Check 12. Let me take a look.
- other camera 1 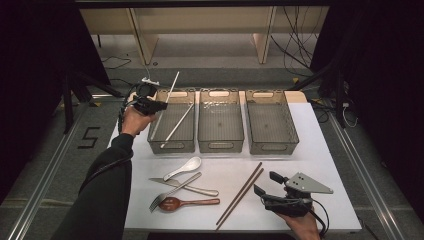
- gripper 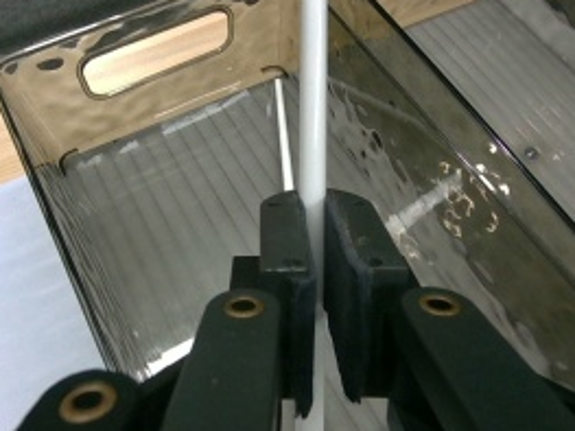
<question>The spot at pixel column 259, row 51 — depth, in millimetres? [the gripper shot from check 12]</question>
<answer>278</answer>
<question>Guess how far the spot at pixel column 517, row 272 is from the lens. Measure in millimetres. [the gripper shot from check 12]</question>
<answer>197</answer>
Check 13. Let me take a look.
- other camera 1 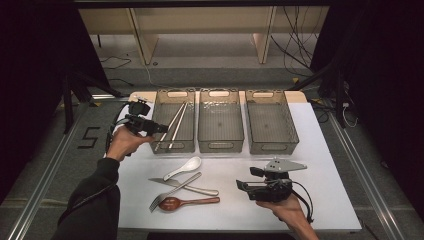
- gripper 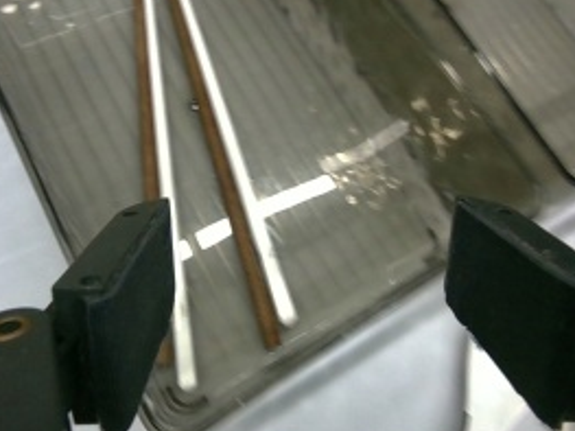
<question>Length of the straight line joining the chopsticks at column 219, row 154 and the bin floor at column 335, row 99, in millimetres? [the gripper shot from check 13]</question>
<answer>73</answer>
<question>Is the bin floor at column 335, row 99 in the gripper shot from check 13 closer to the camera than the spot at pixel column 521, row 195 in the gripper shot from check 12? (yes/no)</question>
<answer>No</answer>
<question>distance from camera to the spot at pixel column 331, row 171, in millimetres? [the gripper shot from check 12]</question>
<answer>270</answer>
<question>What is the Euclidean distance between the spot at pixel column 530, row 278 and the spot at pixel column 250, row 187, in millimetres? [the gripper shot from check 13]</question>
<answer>167</answer>
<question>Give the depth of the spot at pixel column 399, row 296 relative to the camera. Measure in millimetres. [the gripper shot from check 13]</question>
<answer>231</answer>
